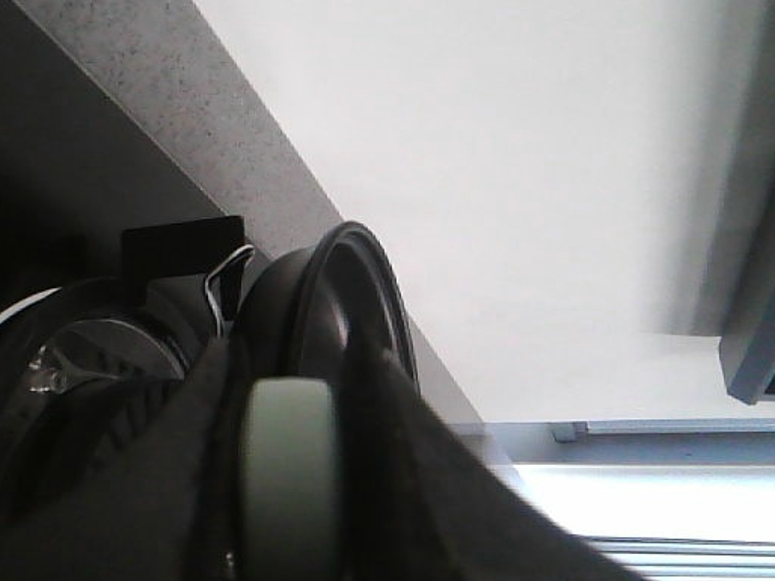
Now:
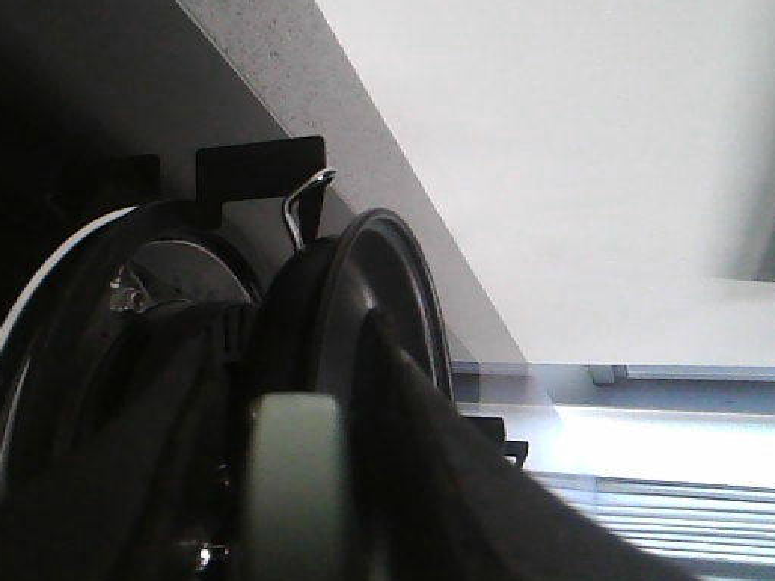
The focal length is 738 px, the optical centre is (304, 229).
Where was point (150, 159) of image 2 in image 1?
[77, 239]
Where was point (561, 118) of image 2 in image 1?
[489, 186]
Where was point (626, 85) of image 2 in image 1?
[545, 154]
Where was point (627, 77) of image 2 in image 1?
[545, 147]
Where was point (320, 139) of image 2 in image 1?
[239, 218]
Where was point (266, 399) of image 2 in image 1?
on the gripper
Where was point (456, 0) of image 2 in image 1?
[380, 80]
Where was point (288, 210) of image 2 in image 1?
[209, 288]
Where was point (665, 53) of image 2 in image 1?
[577, 125]
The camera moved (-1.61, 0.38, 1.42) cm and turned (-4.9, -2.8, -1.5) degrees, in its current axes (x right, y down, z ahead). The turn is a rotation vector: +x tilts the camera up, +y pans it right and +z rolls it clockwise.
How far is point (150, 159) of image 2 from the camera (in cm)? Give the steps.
Match in image 1: (77, 239)
Lens distortion: small
With the camera's turn undone = (77, 239) rotated by (4.9, 2.8, 1.5) degrees = (116, 171)
Disparity in x = 116 − 150 = -34 px
Pixels from centre = 116 − 304 = -188 px
Depth = (focal length × move right − pixels from centre × move ahead) / disparity = (738 × (-1.61) − (-188) × 1.42) / (-34) = (-1188.18 − (-266.96)) / (-34) = -921.22 / (-34) = 27.1 cm
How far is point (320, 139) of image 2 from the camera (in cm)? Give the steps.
Match in image 1: (239, 218)
Lens distortion: small
With the camera's turn undone = (239, 218) rotated by (4.9, 2.8, 1.5) degrees = (276, 154)
Disparity in x = 276 − 320 = -44 px
Pixels from centre = 276 − 304 = -28 px
Depth = (focal length × move right − pixels from centre × move ahead) / disparity = (738 × (-1.61) − (-28) × 1.42) / (-44) = (-1188.18 − (-39.76)) / (-44) = -1148.42 / (-44) = 26.1 cm
